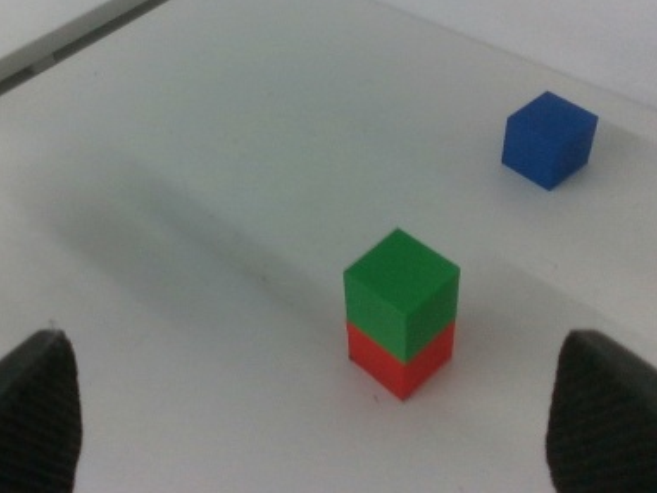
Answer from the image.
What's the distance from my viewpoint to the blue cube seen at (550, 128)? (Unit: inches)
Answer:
24
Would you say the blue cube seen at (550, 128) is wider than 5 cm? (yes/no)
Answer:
yes
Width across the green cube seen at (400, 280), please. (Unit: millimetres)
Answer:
71
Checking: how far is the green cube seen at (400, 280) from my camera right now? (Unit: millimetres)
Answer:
453
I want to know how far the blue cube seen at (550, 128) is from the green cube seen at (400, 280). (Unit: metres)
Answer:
0.24
